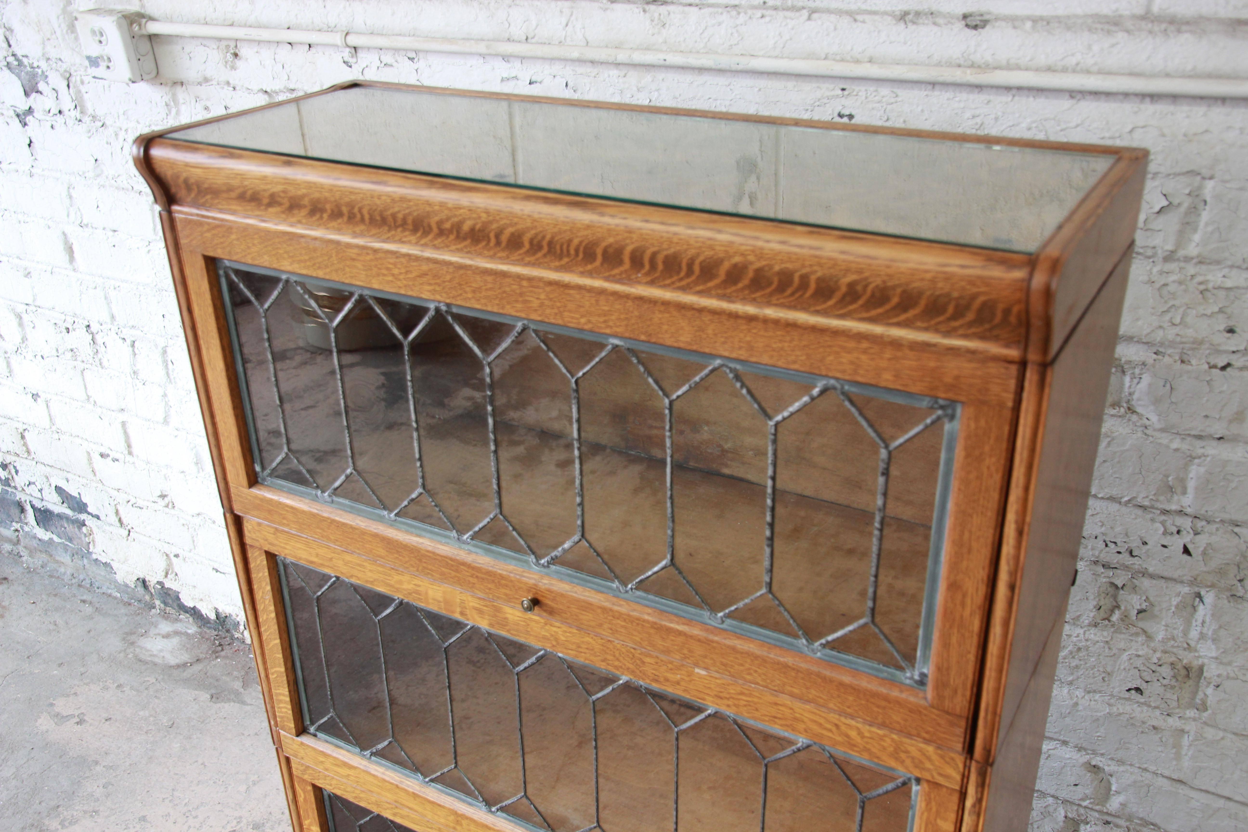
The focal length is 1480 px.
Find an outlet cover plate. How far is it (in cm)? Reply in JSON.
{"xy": [116, 44], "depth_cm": 179.2}
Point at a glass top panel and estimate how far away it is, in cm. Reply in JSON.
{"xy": [692, 161], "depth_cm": 118.8}
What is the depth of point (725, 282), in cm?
103.0
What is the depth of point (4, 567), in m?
2.52
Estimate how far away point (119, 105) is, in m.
1.87
